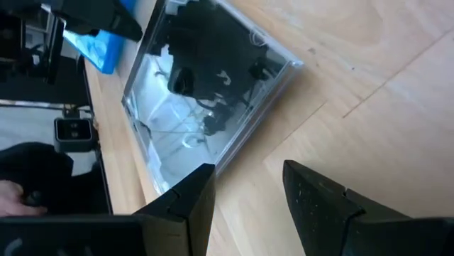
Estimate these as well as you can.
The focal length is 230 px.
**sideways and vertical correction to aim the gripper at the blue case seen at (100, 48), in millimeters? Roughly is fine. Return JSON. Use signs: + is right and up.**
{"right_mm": -170, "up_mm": 49}

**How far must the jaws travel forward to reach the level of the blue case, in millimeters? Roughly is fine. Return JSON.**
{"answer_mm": 207}

